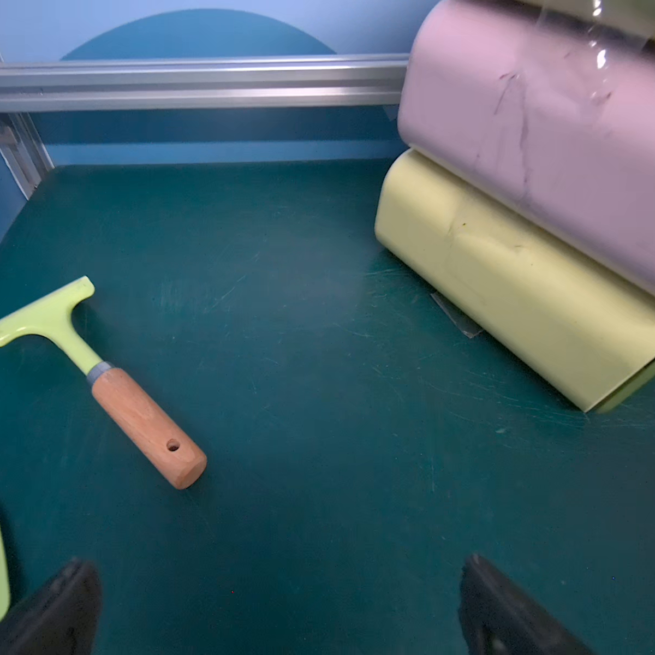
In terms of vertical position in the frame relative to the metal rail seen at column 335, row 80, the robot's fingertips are further down.
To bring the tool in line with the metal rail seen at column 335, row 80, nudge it right.
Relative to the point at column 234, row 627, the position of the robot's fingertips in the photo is higher.
